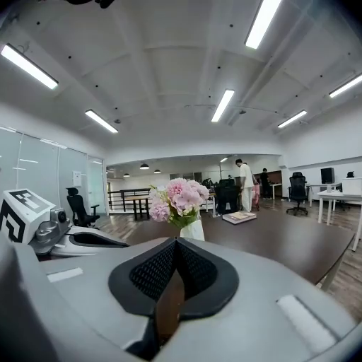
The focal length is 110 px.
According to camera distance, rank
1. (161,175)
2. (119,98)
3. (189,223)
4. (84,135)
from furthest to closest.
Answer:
1. (161,175)
2. (84,135)
3. (119,98)
4. (189,223)

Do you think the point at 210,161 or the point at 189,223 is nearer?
the point at 189,223

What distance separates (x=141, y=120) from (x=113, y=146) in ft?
5.204

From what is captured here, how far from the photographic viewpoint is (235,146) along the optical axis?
12.726 ft

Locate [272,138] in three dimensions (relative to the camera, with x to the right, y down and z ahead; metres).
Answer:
(4.146, -1.910, 3.837)

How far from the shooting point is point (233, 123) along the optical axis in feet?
12.208

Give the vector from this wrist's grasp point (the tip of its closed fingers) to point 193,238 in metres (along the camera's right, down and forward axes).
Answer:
(0.042, 0.082, 0.134)

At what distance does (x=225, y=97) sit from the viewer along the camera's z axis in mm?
1806

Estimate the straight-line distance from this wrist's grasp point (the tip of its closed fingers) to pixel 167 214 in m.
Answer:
0.103

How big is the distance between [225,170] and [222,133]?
222.5cm

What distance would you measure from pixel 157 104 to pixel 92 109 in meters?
2.049

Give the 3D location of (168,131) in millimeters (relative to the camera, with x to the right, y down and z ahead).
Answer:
(-472, -1948, 3932)

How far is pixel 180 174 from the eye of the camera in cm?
512.2

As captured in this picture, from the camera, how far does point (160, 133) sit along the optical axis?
3932 millimetres

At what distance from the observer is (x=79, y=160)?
2594mm

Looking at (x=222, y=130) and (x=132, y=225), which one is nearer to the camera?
(x=132, y=225)

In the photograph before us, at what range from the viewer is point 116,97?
7.690 feet

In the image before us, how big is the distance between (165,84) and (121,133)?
2.772 metres

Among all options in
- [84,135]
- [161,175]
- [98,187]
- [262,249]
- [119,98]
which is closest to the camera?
[262,249]

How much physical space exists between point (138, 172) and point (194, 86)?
427.8 centimetres

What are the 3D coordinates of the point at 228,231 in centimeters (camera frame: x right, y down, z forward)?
(28.9, 30.7, 58.8)

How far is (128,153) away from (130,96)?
6.912 ft

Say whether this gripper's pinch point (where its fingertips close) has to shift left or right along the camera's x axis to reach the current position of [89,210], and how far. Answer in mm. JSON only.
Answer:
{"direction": "left", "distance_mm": 3057}

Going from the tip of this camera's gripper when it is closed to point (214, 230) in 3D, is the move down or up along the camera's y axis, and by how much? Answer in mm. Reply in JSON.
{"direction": "down", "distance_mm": 258}

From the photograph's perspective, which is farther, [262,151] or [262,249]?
[262,151]

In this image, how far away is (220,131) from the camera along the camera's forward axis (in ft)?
12.836

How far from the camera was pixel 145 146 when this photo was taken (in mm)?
3918
